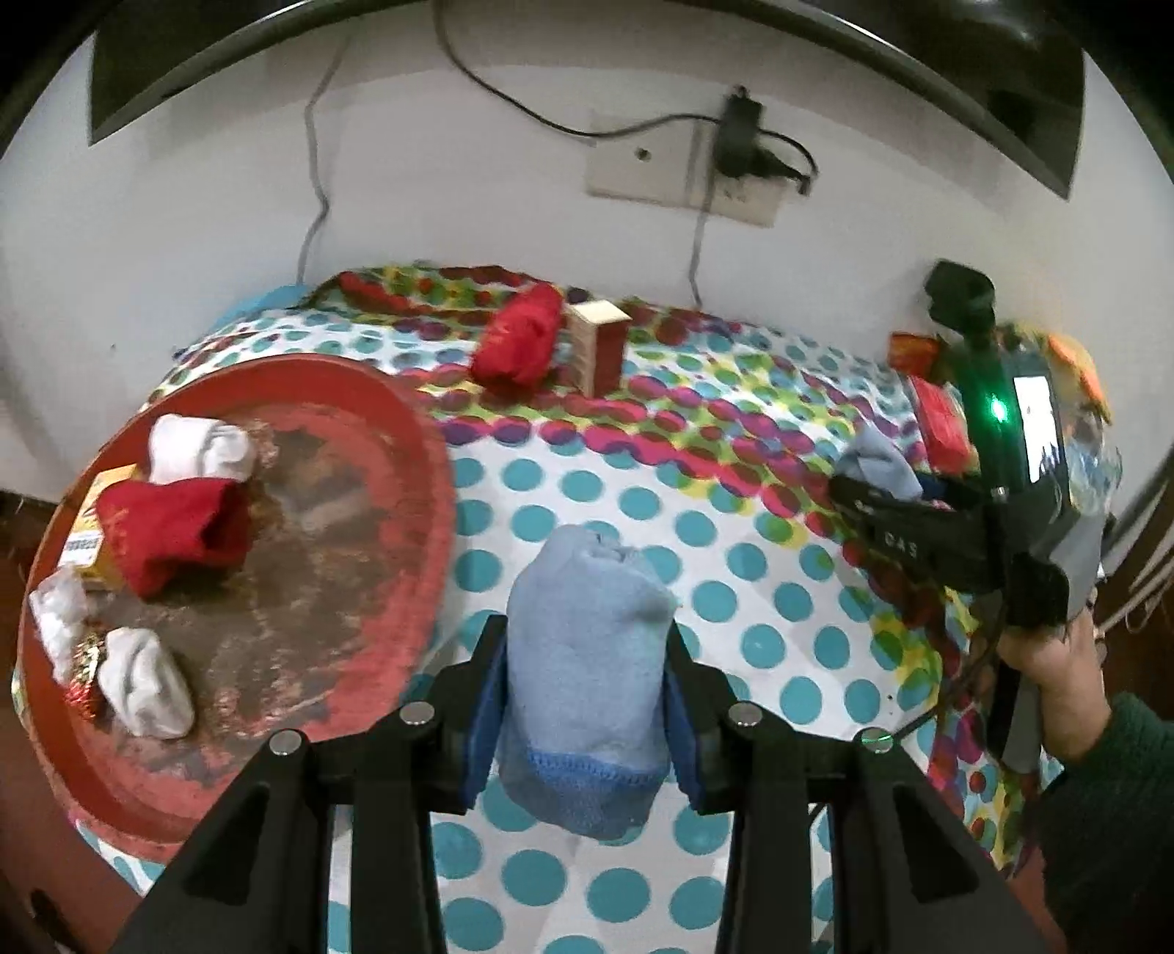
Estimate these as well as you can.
Measured across, the brown carton seen at (599,344) comes to 3.5 centimeters.
Measured from the camera, the light blue sock seen at (587,660) is 8.8 centimeters away.
